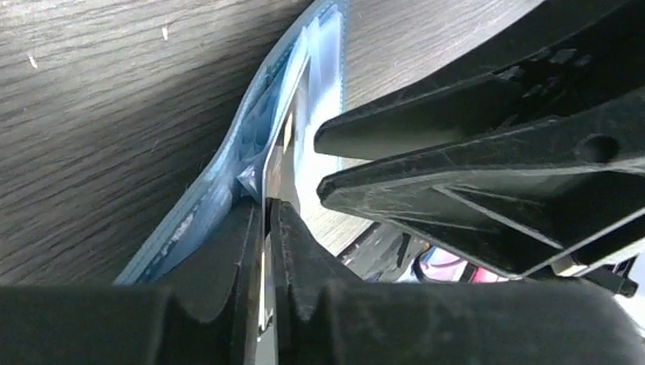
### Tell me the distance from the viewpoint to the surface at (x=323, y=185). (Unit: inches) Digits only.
6.4

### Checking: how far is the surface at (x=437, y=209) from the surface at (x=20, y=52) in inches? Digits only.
5.1

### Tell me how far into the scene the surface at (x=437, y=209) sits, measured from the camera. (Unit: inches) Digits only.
6.8

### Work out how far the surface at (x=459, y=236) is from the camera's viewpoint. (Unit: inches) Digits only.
7.2

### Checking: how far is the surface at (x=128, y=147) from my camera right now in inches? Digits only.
5.1

